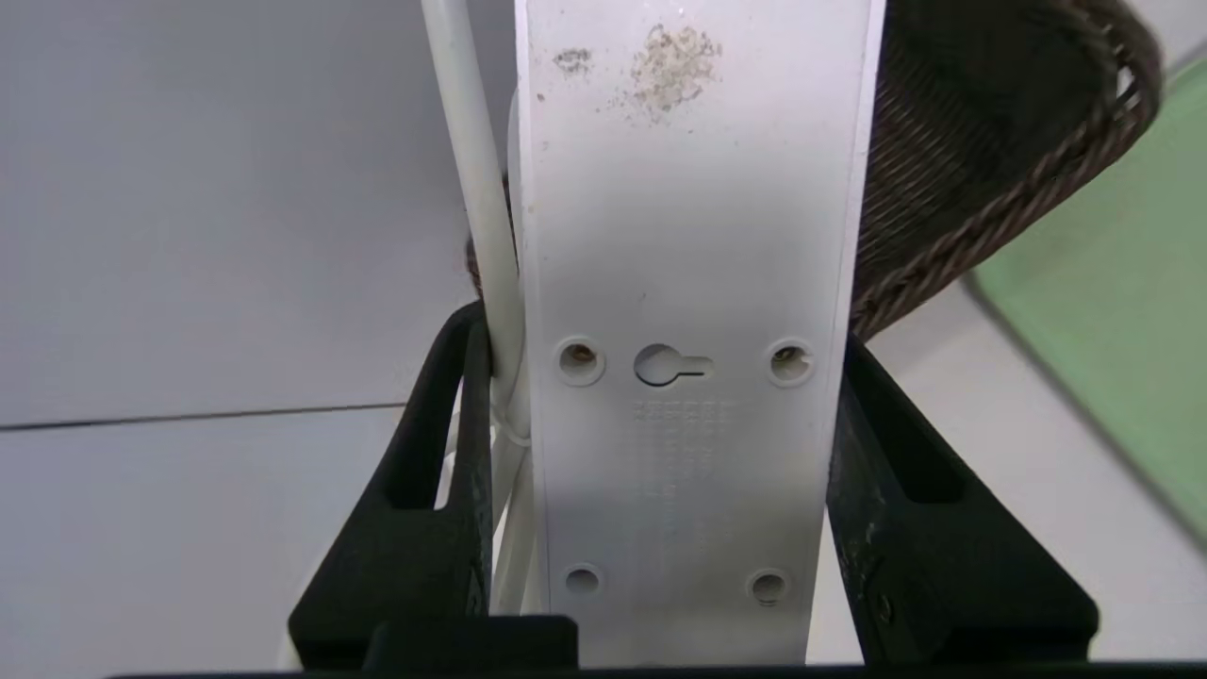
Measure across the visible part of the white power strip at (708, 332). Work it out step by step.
True span ≈ 5.1 cm
Endpoints: (527, 330), (844, 334)
Span in pixels = √((844 − 527)² + (334 − 330)²) = 317 px
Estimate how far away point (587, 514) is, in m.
0.11
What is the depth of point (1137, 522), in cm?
26.6
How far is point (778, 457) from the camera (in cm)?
10.4
